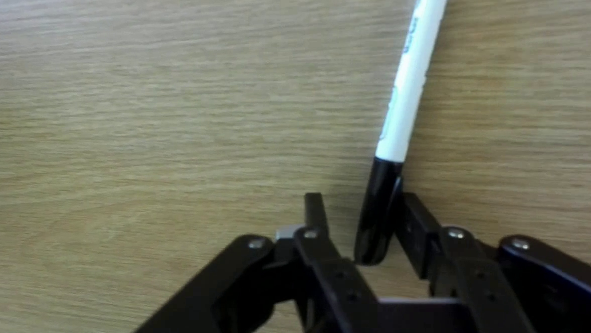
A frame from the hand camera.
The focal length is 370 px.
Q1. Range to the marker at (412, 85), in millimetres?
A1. approximately 151 millimetres

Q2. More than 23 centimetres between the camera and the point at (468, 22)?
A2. no

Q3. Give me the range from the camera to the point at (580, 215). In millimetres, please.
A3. approximately 155 millimetres

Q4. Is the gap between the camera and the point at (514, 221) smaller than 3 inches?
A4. no

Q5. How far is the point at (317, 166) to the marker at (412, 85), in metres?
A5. approximately 0.058 metres

